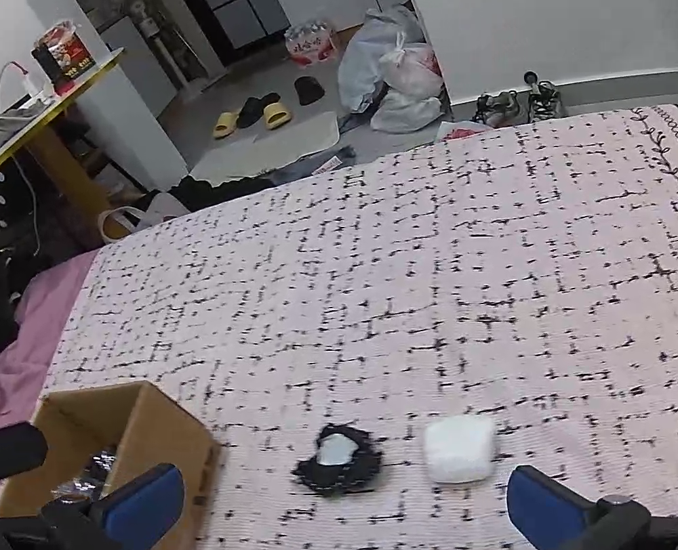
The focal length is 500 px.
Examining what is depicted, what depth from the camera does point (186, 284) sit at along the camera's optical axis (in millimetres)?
612

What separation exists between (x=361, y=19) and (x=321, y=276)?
2.40m

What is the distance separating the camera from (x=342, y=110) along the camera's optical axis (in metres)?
1.91

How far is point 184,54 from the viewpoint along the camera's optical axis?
3.09m

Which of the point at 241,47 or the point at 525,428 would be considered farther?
the point at 241,47

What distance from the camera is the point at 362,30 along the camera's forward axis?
1662 mm

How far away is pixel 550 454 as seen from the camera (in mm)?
290

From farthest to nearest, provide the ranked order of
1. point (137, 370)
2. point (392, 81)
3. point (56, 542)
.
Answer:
point (392, 81) > point (137, 370) > point (56, 542)

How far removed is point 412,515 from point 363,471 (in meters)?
0.04

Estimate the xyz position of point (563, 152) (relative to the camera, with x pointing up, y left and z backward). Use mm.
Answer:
(137, -236, -492)

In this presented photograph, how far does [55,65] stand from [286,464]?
0.95 m

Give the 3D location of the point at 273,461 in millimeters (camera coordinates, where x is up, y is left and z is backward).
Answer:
(-142, 51, -367)

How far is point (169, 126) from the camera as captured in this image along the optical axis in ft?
8.97

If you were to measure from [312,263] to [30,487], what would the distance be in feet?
1.17

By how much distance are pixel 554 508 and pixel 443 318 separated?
310mm

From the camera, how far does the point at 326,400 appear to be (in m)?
0.39

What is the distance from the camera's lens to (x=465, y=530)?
0.28m

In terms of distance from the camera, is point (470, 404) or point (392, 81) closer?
point (470, 404)

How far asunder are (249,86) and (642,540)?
2.88 metres

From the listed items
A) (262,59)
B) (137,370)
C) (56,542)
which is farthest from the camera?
(262,59)

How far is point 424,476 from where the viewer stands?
12.31 inches

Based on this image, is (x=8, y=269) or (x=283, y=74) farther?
(x=283, y=74)

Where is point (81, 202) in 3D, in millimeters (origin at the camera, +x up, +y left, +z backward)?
(195, 630, -1124)
